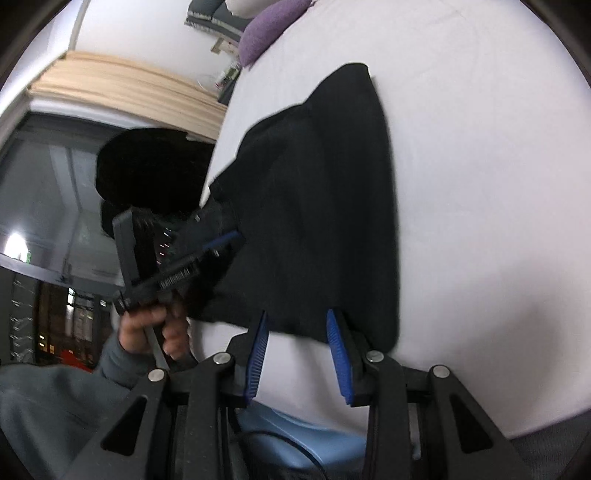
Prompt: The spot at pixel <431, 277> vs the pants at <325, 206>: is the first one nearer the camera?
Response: Yes.

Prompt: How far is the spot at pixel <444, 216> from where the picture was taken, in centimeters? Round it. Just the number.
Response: 9

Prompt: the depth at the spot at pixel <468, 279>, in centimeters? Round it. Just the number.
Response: 8

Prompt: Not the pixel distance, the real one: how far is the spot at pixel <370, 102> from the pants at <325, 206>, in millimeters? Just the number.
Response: 88

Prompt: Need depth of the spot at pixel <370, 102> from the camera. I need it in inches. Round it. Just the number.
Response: 5

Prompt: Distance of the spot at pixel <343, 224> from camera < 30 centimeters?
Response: Yes.

